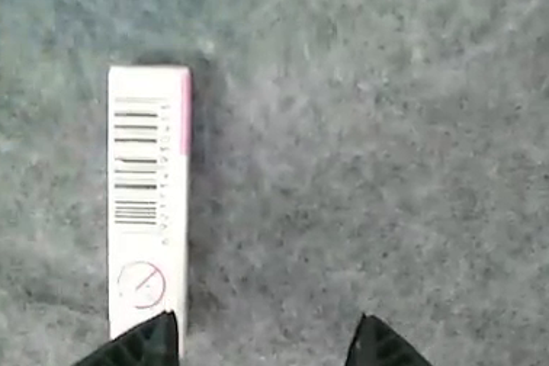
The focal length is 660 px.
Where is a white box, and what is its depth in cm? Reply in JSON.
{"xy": [148, 196], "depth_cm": 13.8}
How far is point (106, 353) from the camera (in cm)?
11.7
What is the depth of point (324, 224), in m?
0.15
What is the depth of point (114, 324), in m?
0.14
